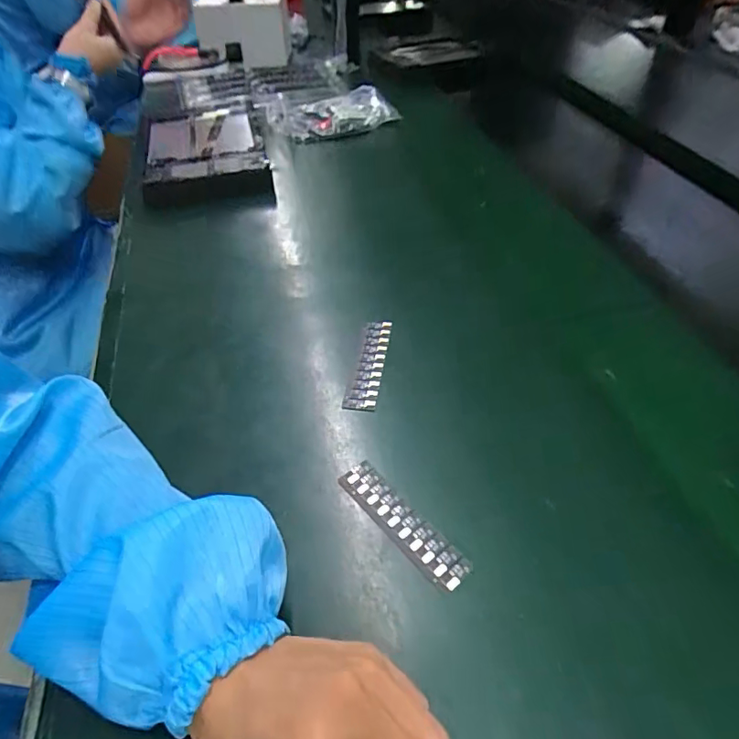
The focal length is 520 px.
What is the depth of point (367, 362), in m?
0.41
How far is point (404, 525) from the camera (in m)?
0.31
